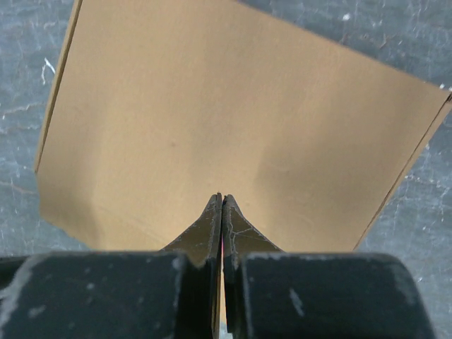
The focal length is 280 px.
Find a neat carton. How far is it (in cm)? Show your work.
Position in the image: (184, 102)
Edges: (43, 123), (437, 127)
Apparent span = sqrt((437 - 43)**2 + (127 - 123)**2) = 394 px
True span ~ 28.3 cm
Distance from the camera = focal length * true span / apparent span = 280 * 28.3 / 394 = 20.1 cm
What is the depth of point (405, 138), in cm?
17.3
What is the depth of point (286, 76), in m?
0.179
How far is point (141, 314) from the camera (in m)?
0.030
